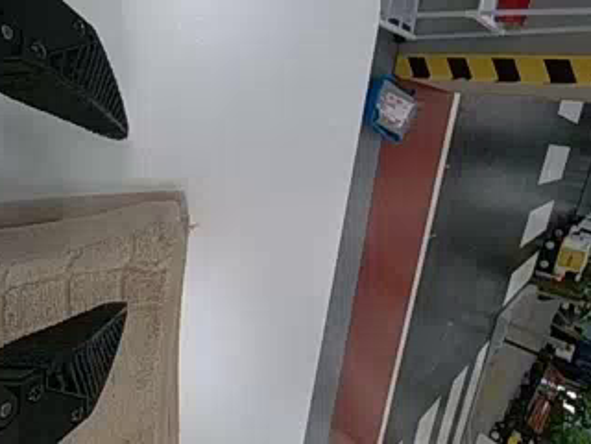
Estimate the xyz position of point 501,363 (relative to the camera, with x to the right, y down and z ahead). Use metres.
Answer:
(3.591, 2.474, 7.125)

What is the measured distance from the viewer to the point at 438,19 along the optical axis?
5.831 ft

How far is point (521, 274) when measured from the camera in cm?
682.2

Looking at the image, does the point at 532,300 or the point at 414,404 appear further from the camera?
the point at 532,300

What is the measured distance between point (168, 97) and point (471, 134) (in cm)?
325.5

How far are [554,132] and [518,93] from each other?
14.332 feet

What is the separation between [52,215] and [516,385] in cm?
1148.2

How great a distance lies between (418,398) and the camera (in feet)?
12.998

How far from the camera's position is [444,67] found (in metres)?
1.827

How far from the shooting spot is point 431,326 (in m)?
3.639

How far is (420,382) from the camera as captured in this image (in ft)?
12.729

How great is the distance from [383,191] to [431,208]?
0.785 meters

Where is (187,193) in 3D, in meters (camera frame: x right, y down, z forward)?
(-0.071, -0.019, 0.261)

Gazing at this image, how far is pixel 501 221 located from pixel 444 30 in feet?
11.454

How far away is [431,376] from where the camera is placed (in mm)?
4106

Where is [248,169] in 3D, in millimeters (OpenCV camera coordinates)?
(-35, -39, 295)

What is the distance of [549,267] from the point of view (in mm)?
7831

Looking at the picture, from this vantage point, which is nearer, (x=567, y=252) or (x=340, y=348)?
(x=340, y=348)

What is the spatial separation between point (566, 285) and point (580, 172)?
3048mm

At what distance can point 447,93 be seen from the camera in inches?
100.51

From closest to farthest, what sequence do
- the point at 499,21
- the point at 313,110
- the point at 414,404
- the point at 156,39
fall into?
1. the point at 156,39
2. the point at 313,110
3. the point at 499,21
4. the point at 414,404

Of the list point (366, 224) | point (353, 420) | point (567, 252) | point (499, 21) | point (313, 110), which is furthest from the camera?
point (567, 252)

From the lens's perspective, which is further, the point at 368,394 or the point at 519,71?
the point at 368,394
